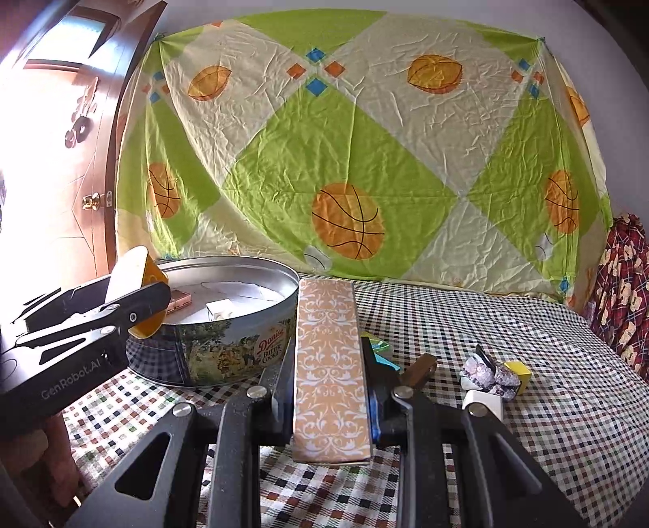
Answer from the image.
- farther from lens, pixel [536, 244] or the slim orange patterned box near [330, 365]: Pixel [536, 244]
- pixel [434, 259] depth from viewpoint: 0.50 m
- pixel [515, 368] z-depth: 0.19 m
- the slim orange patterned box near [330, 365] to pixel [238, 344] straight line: 0.15 m
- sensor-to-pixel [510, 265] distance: 0.46 m
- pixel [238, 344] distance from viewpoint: 0.20 m
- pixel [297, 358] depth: 0.09 m
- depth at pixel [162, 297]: 0.13 m
